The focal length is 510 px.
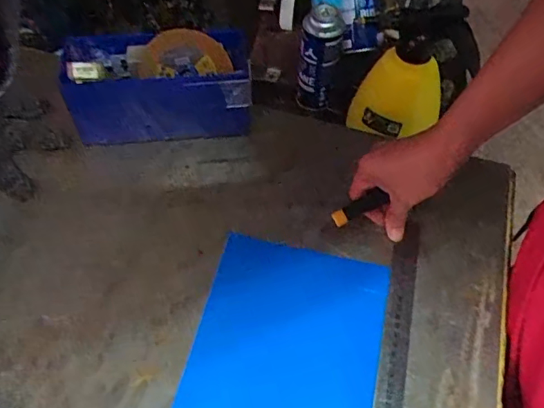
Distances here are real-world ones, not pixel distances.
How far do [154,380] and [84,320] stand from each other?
0.097m

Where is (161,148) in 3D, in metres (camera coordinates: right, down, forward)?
(-0.137, -0.069, 0.636)

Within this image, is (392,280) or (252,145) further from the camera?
(252,145)

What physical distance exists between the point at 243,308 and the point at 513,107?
31.6cm

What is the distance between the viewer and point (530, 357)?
45.7 cm

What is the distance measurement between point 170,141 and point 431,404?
416 mm

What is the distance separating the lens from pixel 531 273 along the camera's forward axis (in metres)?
0.479

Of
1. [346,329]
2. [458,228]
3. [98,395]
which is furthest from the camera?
[458,228]

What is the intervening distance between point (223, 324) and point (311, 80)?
499mm

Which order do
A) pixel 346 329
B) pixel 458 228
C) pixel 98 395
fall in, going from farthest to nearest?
1. pixel 458 228
2. pixel 346 329
3. pixel 98 395

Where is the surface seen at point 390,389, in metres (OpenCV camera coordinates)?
(0.112, 0.175, 0.477)

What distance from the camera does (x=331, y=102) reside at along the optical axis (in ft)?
3.003

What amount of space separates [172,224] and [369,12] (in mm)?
598

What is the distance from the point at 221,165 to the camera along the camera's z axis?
62.4cm

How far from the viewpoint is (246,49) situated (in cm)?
112.6

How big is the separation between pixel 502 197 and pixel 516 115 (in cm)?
15.5

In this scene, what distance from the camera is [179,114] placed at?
60.7 cm

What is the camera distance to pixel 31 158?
613 millimetres

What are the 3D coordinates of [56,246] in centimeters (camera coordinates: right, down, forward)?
(-23.5, 4.6, 55.9)

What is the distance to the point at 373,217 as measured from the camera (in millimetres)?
570

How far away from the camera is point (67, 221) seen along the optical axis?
57.9 centimetres

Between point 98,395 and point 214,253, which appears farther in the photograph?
point 214,253

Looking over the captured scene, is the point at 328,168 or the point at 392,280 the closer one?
the point at 392,280
